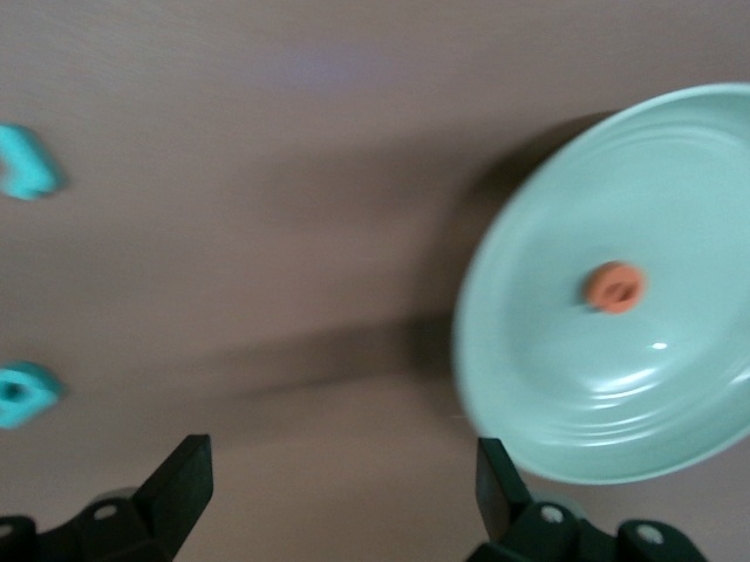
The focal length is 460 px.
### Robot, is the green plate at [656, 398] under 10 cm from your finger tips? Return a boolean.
false

